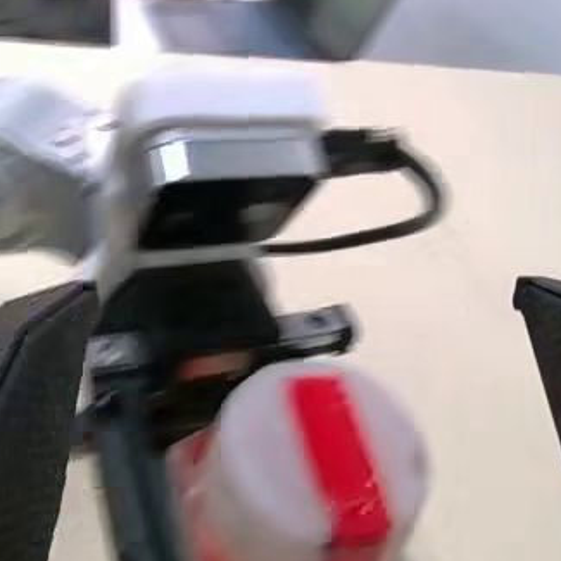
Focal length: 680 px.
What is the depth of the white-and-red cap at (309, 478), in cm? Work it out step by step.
Actual size ≈ 3.7 cm
Edges: (213, 441), (414, 519)
Apparent size = √((414 - 213)² + (519 - 441)²) = 216 px
Distance from the camera = focal length × actual size / apparent size = 680 × 3.7 / 216 = 11.6 cm
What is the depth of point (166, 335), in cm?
17.5
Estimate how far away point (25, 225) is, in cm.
26.1
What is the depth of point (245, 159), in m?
0.157
